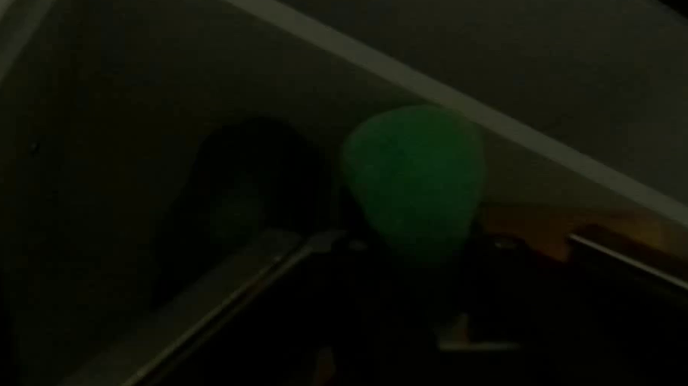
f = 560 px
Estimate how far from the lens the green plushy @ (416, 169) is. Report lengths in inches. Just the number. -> 5.7
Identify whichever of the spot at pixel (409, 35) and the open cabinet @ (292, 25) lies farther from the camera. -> spot at pixel (409, 35)
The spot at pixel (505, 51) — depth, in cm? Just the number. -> 28.2
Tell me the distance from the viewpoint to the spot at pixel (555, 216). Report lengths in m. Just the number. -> 0.192
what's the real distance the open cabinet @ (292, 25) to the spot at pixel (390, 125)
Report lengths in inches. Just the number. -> 1.5
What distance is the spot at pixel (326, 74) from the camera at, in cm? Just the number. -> 15.9
